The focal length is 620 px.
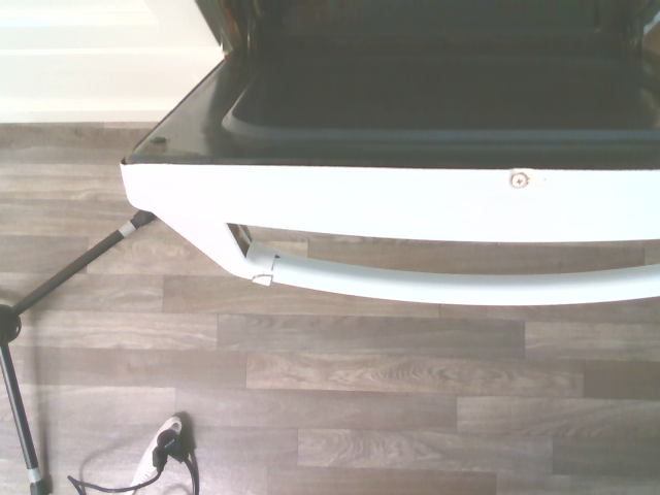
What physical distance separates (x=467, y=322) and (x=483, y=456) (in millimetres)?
217

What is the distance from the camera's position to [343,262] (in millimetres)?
1051

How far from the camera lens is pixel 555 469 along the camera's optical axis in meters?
1.019

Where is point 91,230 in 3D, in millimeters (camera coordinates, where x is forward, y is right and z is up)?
(1072, -409, 19)

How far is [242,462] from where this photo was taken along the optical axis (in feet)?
3.389

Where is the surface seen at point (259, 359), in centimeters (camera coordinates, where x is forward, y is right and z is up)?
(104.0, -12.0, -19.6)

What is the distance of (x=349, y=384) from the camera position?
103.3 cm

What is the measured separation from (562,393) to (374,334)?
317 millimetres

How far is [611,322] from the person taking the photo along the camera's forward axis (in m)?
1.027

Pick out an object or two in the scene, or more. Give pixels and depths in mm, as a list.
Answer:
- handle (443, 285): 421 mm

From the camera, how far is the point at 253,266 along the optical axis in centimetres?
41.2

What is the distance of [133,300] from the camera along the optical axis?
1.050m

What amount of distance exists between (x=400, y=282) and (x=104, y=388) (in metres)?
0.784

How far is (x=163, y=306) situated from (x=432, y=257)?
458 millimetres

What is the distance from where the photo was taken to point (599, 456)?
3.342 feet
